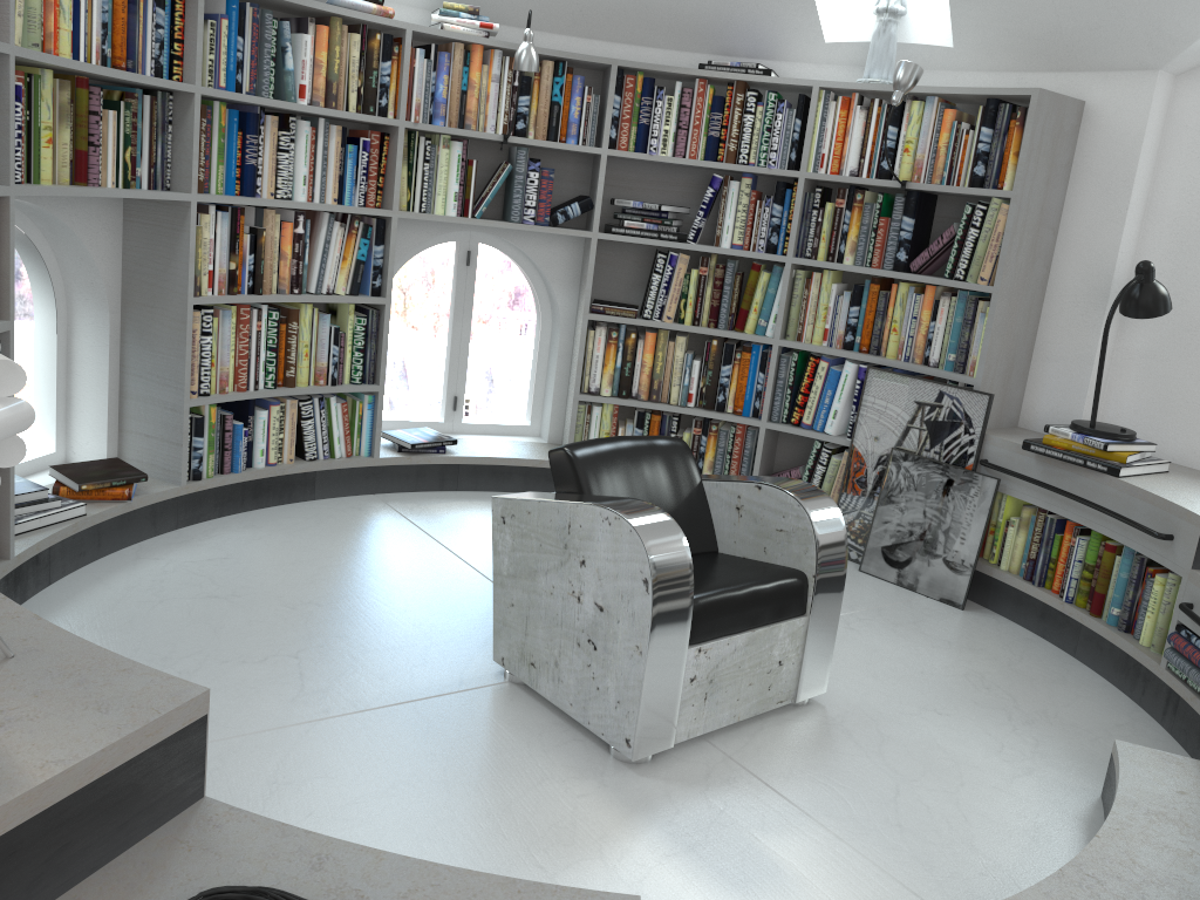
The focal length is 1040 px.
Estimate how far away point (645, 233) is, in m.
4.987
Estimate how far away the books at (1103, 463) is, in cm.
394.2
